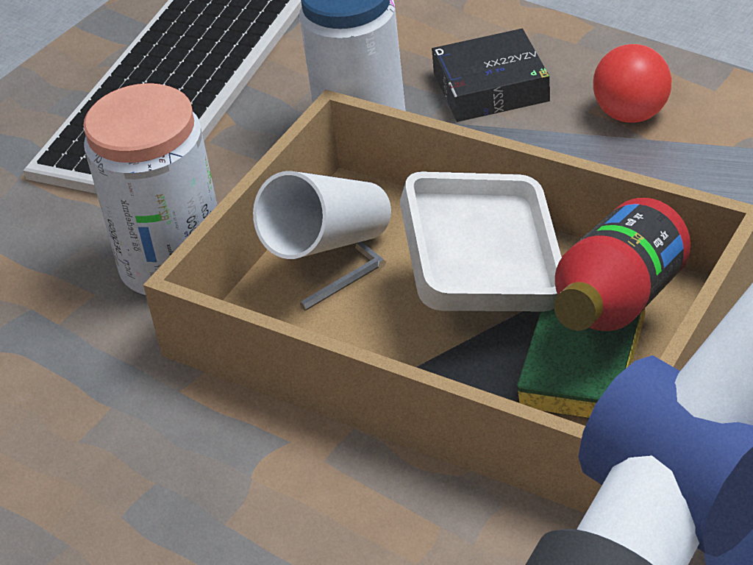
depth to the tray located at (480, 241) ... 119.9 centimeters.
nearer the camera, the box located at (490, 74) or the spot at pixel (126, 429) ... The spot at pixel (126, 429).
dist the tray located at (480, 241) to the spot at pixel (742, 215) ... 19.3 centimeters.
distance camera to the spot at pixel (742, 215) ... 117.6 centimeters.
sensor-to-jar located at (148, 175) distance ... 118.6 centimeters.
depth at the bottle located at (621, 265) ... 108.2 centimeters.
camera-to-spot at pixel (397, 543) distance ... 107.7 centimeters.
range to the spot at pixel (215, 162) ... 139.9 centimeters.
